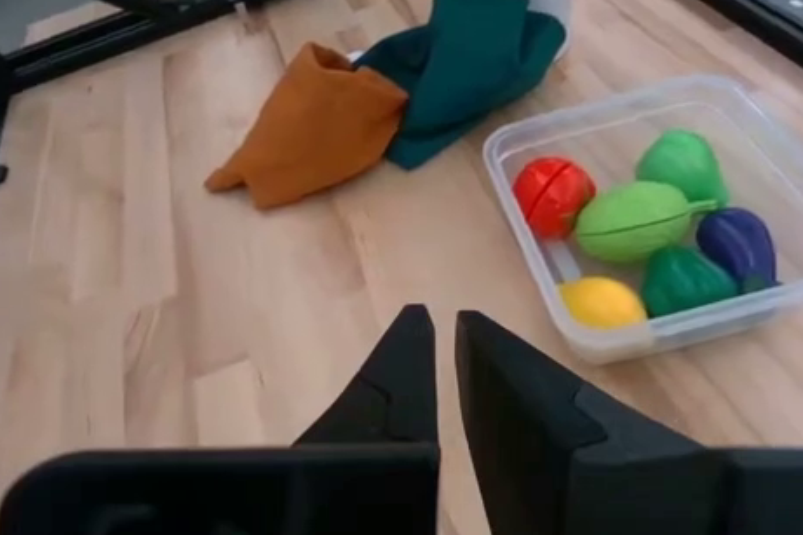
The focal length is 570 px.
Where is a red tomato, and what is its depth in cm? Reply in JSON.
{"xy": [553, 187], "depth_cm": 36.3}
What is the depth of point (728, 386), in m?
0.32
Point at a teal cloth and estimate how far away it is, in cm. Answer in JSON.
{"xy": [467, 60], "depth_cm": 44.9}
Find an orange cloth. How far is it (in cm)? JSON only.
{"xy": [333, 110], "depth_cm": 43.8}
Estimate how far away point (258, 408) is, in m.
0.37
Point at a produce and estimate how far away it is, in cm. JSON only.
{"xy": [634, 220], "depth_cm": 34.3}
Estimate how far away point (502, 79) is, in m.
0.43
